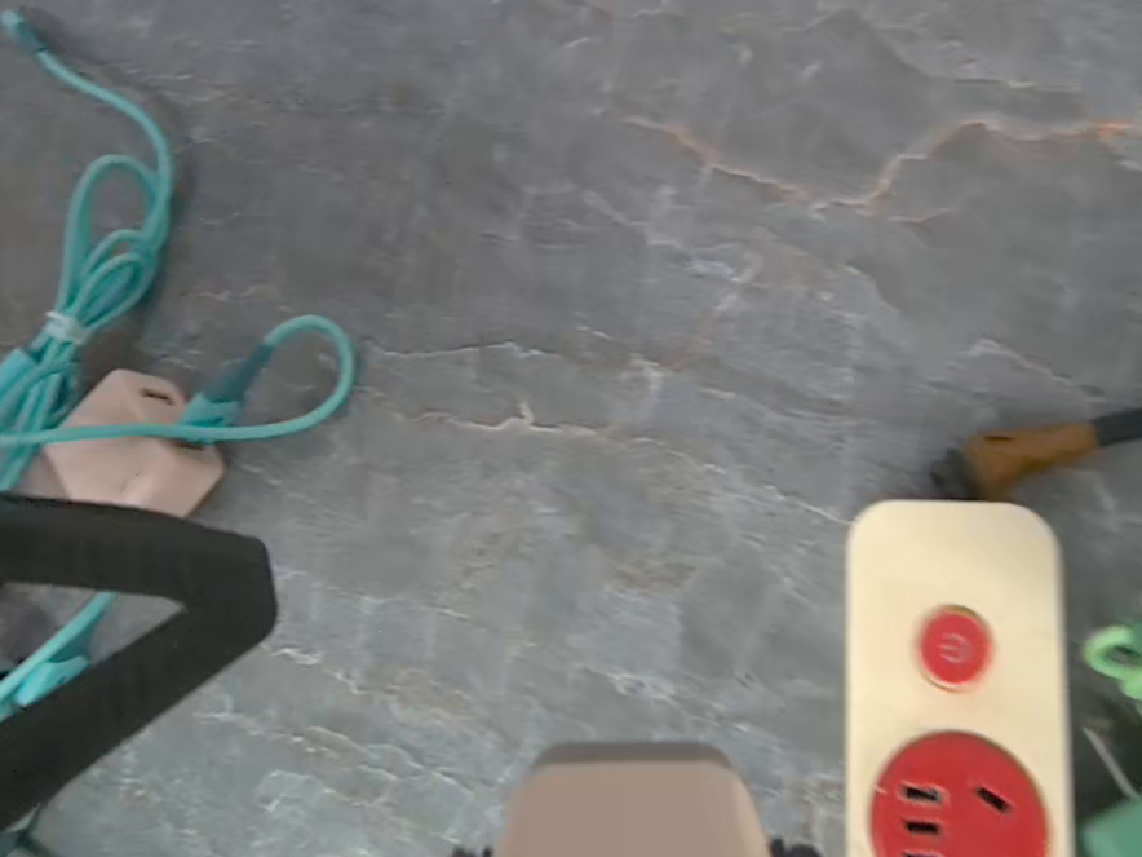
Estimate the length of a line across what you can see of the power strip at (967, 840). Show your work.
Physical size: about 4.8 cm
Edge pixels: (846, 845), (1074, 837)
Size in the image = sqrt((1074 - 846)^2 + (845 - 837)^2) = 228 px
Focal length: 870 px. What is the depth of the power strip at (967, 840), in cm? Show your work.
Depth = focal length * physical size / size in the image = 870 * 4.8 / 228 = 18.3 cm
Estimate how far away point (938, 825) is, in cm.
19.0
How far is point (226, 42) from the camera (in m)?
0.318
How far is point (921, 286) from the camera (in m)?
0.243
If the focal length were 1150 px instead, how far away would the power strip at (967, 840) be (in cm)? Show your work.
Depth = focal length * physical size / size in the image = 1150 * 4.8 / 228 = 24.2 cm
